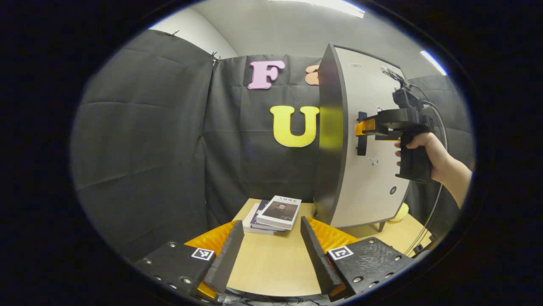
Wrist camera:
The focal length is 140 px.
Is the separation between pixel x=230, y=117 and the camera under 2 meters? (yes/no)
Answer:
yes
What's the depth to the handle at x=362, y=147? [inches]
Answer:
13.8 inches
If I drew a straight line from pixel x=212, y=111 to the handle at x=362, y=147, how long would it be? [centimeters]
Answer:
109.8 centimeters
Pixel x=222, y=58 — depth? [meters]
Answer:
1.075 meters
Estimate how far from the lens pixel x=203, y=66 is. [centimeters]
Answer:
88.8 centimeters
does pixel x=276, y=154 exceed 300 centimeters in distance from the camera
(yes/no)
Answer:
no
